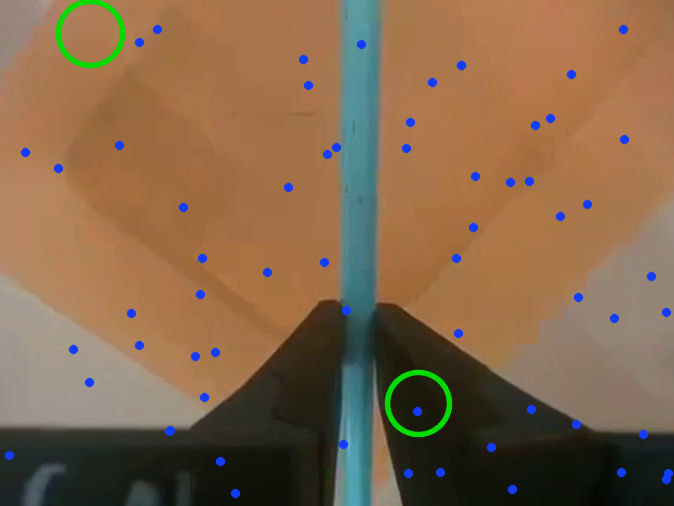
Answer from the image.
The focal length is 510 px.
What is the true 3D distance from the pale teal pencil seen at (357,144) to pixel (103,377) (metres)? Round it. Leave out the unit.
0.21
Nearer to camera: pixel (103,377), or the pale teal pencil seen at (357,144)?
pale teal pencil seen at (357,144)
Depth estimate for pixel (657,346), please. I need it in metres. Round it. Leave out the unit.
0.27
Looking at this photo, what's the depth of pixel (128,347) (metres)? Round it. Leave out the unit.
0.24
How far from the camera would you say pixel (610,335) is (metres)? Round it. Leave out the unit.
0.26
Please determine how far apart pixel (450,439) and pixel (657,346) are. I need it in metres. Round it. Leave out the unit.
0.25
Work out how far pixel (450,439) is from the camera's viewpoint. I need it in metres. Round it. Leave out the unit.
0.07
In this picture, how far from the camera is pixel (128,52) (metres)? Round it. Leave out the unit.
0.20
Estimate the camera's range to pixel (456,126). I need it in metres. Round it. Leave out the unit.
0.22
